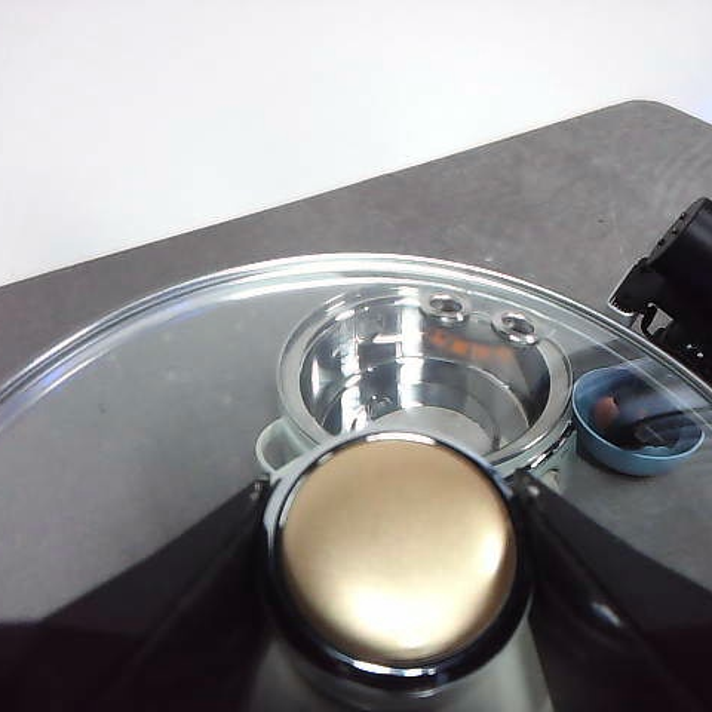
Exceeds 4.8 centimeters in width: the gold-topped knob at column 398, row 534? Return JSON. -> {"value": false}
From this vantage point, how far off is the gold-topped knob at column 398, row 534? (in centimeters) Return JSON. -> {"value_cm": 10.1}
